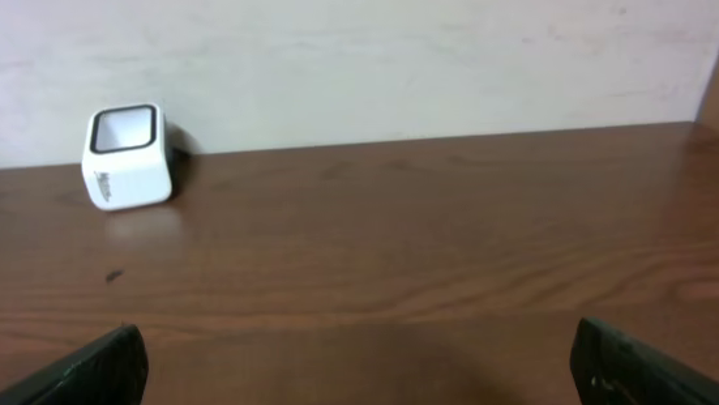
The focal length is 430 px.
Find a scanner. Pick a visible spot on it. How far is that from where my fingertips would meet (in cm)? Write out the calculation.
Where the fingertips would meet: pixel (350, 360), depth ≈ 9.5 cm
Scanner: pixel (128, 157), depth ≈ 46.0 cm
Ahead = object depth − fingertip depth = 46.0 − 9.5 = 36.5 cm
Right of the fingertips ≈ -24.3 cm
Down from the fingertips ≈ -8.6 cm
Total distance = √(ahead² + right² + down²) = √(36.5² + (-24.3)² + (-8.6)²) = 44.7 cm
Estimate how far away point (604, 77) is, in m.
0.578
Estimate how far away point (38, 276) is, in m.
0.386
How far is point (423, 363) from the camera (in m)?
0.283
